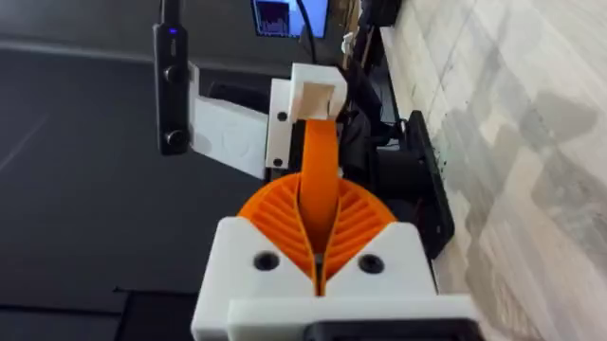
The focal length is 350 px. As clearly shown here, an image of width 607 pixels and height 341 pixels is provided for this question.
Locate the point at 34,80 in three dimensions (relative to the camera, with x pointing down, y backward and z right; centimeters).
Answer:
(-80.9, -327.9, -258.6)

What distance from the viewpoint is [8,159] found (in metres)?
2.742

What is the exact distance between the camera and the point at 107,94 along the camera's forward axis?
10.576 feet

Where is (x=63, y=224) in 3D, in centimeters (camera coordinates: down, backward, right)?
(41.7, -243.8, -172.2)

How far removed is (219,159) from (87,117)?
3305 millimetres

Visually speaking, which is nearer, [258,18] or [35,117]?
[258,18]

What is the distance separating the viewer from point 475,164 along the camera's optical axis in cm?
33.3

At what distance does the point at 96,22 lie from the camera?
3219 millimetres

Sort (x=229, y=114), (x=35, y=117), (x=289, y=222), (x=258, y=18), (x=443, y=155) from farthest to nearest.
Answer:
(x=35, y=117), (x=258, y=18), (x=443, y=155), (x=229, y=114), (x=289, y=222)

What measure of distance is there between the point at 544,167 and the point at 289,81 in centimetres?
19.2

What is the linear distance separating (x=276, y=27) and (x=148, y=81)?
2209mm

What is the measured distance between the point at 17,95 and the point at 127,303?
2579 mm

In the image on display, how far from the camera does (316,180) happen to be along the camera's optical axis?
146mm

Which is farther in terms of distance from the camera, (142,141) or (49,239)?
(142,141)

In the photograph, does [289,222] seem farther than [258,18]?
No

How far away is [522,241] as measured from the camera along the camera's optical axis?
10.21 inches

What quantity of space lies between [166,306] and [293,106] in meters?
1.874

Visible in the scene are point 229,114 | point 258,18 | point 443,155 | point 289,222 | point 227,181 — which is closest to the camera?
point 289,222

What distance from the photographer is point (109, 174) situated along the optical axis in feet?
8.874

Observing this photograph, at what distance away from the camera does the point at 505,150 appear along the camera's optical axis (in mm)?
289

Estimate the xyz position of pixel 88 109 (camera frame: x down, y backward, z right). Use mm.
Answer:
(-500, -3098, -1958)

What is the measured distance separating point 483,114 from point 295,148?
18.5cm

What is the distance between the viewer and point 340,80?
220 millimetres
